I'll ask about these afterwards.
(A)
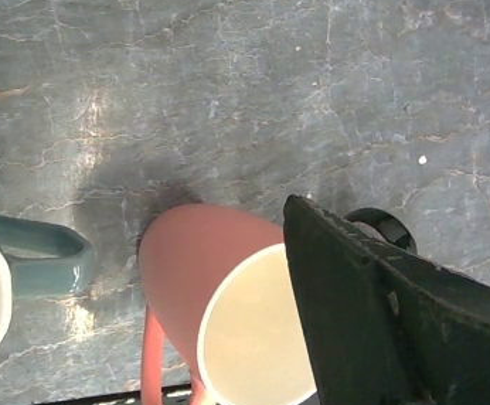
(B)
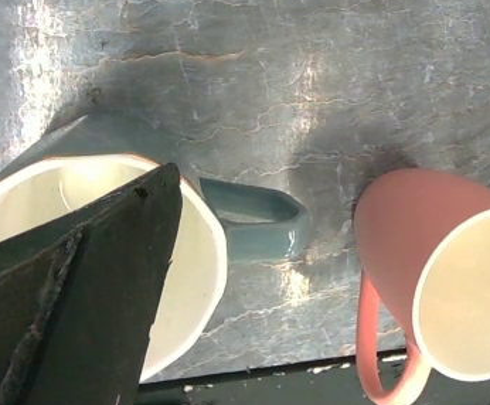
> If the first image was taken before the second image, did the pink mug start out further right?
no
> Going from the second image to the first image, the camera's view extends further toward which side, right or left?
right
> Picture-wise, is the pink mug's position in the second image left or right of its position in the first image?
right
